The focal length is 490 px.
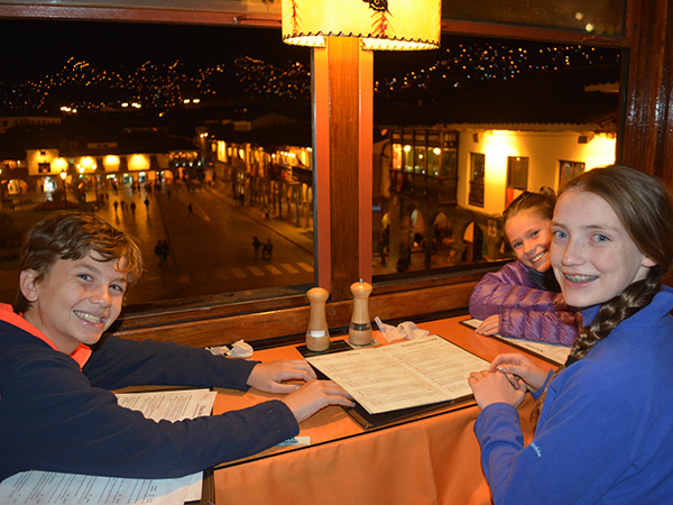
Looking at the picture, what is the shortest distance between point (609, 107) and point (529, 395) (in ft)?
36.3

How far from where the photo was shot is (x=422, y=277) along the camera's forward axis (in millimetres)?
2150

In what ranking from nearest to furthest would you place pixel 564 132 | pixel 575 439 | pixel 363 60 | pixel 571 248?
pixel 575 439, pixel 571 248, pixel 363 60, pixel 564 132

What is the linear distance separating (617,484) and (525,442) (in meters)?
0.53

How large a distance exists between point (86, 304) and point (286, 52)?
7.68 ft

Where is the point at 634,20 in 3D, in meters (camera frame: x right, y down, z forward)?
(1.38, -1.07, 2.25)

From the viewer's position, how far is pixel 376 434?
3.68ft

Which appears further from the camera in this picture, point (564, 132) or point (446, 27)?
point (564, 132)

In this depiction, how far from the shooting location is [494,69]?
20.1 m

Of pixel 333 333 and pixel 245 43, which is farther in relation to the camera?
pixel 245 43

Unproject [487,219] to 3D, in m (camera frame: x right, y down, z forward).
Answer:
(5.91, -1.30, 19.06)

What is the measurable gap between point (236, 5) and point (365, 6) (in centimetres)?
65

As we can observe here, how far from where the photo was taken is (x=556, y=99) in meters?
12.6

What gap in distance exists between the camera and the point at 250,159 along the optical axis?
31.2 meters

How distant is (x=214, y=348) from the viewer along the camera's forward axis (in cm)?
169

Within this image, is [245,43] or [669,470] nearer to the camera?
[669,470]

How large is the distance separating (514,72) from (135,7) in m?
18.5

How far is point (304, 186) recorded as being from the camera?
3488 cm

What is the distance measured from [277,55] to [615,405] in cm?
374

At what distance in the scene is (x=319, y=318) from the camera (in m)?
1.61

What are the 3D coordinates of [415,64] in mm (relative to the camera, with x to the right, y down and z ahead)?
(3530, -8387, 21734)

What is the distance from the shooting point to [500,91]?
1584 cm

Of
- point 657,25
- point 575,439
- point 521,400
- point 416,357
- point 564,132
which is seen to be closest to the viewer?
point 575,439
